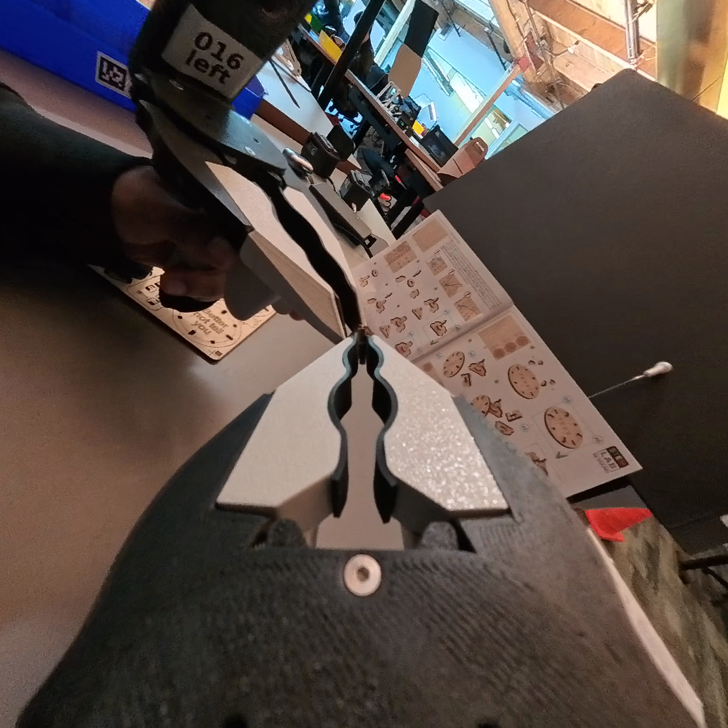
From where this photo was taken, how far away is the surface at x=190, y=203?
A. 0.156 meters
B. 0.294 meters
A.
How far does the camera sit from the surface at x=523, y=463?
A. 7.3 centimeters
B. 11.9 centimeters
A.
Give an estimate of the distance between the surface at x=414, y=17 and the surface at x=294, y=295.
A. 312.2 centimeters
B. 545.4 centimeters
A.
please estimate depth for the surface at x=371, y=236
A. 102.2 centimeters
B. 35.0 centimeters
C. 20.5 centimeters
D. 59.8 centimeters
D.
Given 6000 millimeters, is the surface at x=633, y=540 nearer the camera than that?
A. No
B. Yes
B.
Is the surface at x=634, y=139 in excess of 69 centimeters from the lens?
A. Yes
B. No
B.
